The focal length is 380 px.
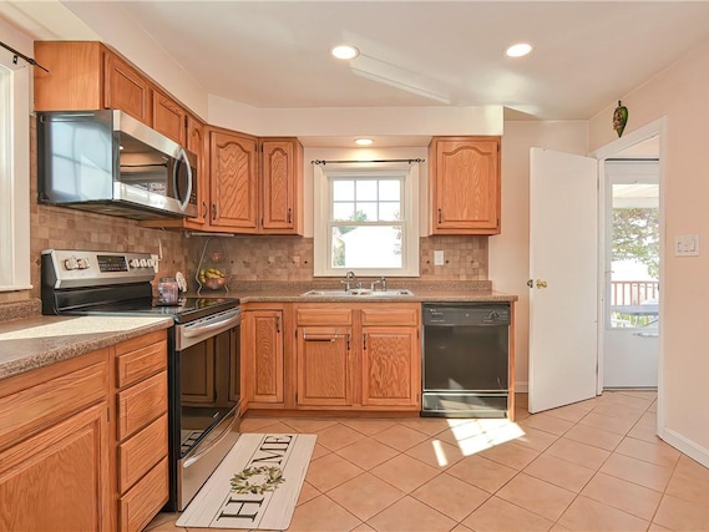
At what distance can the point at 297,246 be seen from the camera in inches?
134

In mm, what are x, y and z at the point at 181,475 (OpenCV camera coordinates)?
(-796, 966, 1786)

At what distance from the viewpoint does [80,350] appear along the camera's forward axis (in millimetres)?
1233

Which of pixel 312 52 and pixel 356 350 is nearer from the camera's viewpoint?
pixel 312 52

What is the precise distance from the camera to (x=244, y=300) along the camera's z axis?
2719mm

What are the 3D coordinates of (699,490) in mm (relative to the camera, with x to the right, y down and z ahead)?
(1728, 1122, 1841)

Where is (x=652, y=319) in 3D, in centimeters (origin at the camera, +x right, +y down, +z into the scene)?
(280, 50, 347)

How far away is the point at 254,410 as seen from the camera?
9.39 ft

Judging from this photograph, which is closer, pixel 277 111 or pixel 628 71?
pixel 628 71

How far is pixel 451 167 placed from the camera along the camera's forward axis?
2992 millimetres

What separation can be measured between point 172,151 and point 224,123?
0.80m

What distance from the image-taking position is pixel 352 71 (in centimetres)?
247

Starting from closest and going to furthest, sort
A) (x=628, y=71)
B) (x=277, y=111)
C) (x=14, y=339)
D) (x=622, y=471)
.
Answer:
(x=14, y=339) → (x=622, y=471) → (x=628, y=71) → (x=277, y=111)

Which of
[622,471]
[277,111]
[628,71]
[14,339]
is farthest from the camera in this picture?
[277,111]

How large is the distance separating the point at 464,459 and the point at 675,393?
1402 millimetres

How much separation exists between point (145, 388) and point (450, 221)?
2.31 metres

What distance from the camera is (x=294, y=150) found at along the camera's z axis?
3107mm

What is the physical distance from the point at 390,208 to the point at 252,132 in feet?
4.28

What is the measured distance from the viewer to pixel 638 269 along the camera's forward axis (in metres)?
3.50

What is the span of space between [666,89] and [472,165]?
4.17ft

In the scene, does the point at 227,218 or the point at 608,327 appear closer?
the point at 227,218

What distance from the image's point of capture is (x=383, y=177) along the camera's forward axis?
340 cm

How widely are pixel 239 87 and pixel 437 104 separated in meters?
1.48
